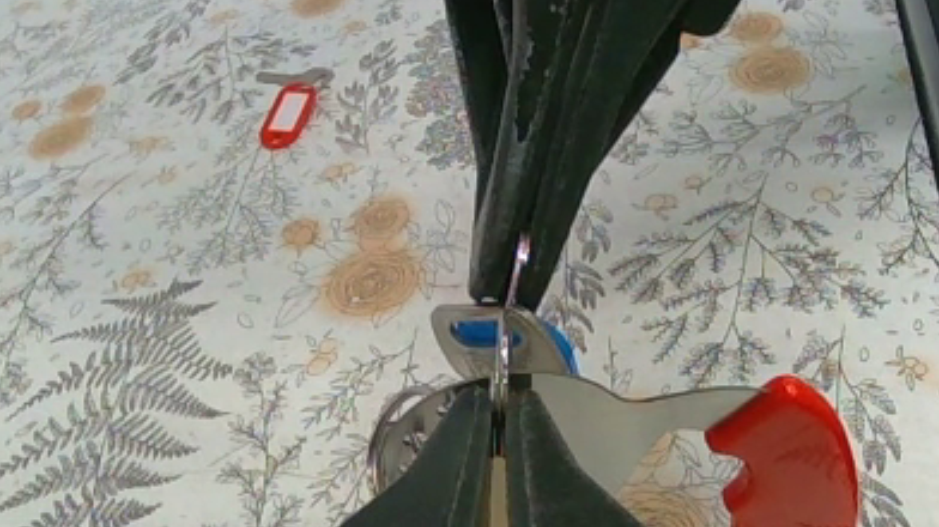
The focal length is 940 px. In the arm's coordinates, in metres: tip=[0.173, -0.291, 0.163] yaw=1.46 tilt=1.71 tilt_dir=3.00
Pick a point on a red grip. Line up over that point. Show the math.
Red grip: at (791, 499)
Going straight down, the gripper lands at: (494, 406)
Gap right in the picture ≈ 0.048 m
Gap up in the picture ≈ 0.009 m, ignoring height (the point only appears below the landing spot because of the viewpoint)
Picture right, in the arm's axes = (cos(yaw), sin(yaw)) = (cos(1.46), sin(1.46)) = (0.111, 0.994)
Picture up, in the arm's axes = (-sin(yaw), cos(yaw)) = (-0.994, 0.111)
Move = gap right · picture right + gap up · picture up = 0.048 · (0.111, 0.994) + 0.009 · (-0.994, 0.111) = (-0.004, 0.049) m
Goal = tip + move = (0.173, -0.291) + (-0.004, 0.049) = (0.169, -0.242) m
Length of the move = √((-0.004)² + 0.049²) = 0.049 m
Lined up before moving (within 0.02 m)? 0.049 ≥ 0.02, so no
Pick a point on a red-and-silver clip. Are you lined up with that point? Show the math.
Red-and-silver clip: at (291, 108)
Going straight down, the gripper lands at: (494, 406)
Gap right in the picture ≈ -0.147 m
Gap up in the picture ≈ 0.347 m
Picture right, in the arm's axes = (cos(yaw), sin(yaw)) = (cos(1.46), sin(1.46)) = (0.111, 0.994)
Picture up, in the arm's axes = (-sin(yaw), cos(yaw)) = (-0.994, 0.111)
Move = gap right · picture right + gap up · picture up = -0.147 · (0.111, 0.994) + 0.347 · (-0.994, 0.111) = (-0.361, -0.108) m
Goal = tip + move = (0.173, -0.291) + (-0.361, -0.108) = (-0.188, -0.399) m
Length of the move = √((-0.361)² + (-0.108)²) = 0.377 m
Lined up (within 0.02 m)? 0.377 ≥ 0.02, so no
